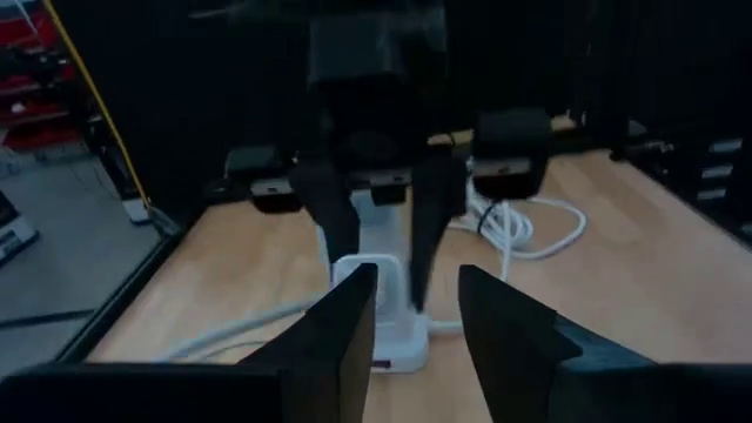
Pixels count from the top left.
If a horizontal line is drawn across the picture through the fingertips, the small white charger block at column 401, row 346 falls below it.
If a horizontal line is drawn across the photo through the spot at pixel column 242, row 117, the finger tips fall below it.
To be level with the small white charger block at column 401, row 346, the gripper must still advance 7.0 inches.
